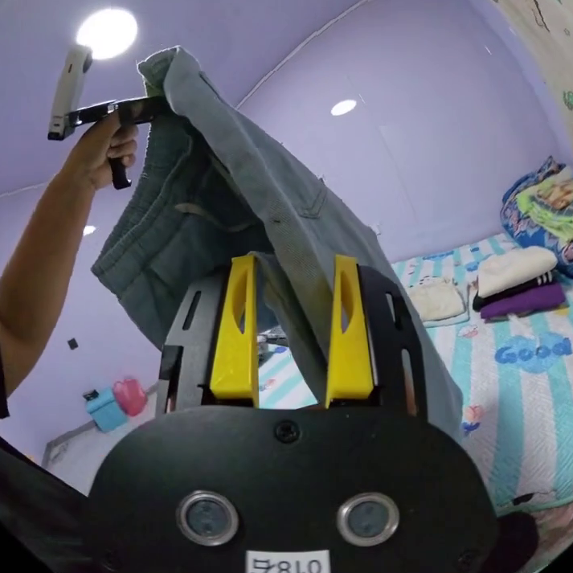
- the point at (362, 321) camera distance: 8 cm
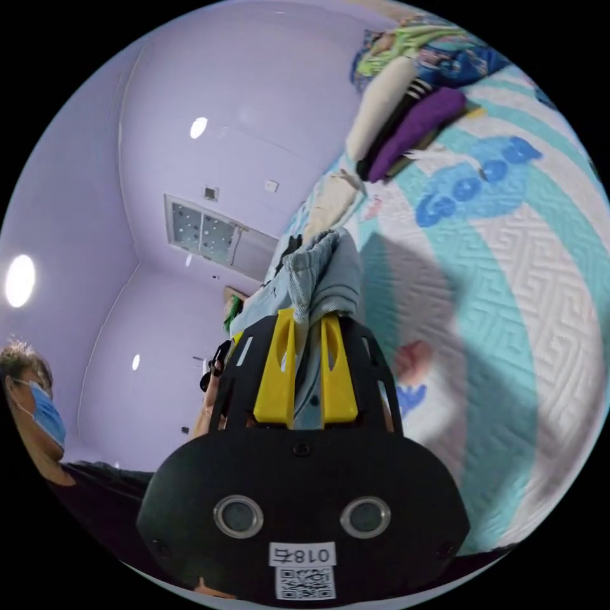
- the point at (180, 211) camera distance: 140 cm
